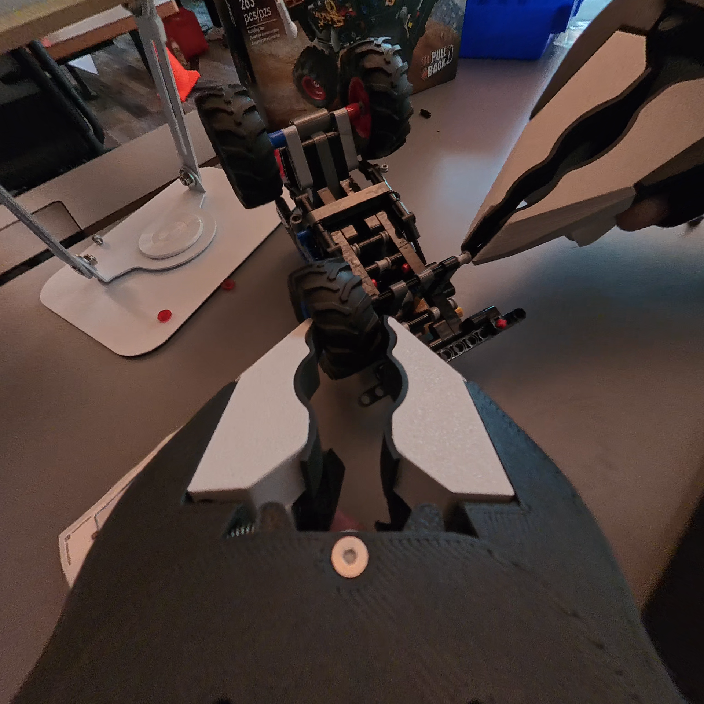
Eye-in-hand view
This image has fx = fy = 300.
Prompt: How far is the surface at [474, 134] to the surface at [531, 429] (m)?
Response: 0.326 metres

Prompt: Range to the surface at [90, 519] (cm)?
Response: 17.1 centimetres

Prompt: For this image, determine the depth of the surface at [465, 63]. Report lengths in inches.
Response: 16.5 inches

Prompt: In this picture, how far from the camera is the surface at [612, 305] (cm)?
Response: 20.0 centimetres

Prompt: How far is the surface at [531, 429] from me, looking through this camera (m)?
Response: 0.167 metres

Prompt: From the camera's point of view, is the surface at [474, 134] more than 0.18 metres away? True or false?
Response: true

